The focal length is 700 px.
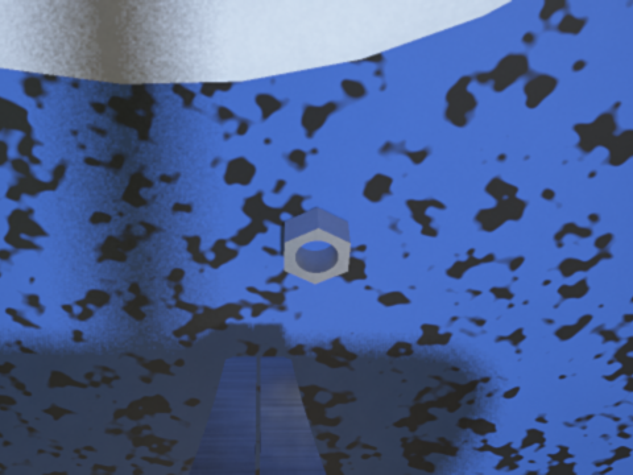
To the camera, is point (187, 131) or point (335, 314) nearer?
point (187, 131)

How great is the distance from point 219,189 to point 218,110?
0.017 metres

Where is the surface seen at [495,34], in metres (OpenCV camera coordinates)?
(0.030, -0.033, 0.118)

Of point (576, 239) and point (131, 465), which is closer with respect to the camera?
point (576, 239)

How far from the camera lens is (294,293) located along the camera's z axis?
6.10 inches

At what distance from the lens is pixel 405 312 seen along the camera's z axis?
160 mm

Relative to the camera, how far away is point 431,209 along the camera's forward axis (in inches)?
5.55

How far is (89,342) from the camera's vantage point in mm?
163

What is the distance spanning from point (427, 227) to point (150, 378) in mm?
79

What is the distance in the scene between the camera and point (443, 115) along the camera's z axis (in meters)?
0.127

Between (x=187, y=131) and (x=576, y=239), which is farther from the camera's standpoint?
(x=576, y=239)

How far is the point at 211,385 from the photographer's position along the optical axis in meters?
0.175

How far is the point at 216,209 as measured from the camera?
5.47 inches

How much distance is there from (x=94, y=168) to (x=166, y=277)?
0.031 m

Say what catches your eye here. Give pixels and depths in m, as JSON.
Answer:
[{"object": "nut", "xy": [322, 259], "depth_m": 0.145}]

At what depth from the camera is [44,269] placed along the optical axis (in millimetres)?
148

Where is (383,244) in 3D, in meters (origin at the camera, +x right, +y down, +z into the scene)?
(0.014, 0.002, 0.147)

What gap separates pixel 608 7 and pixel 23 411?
0.529ft
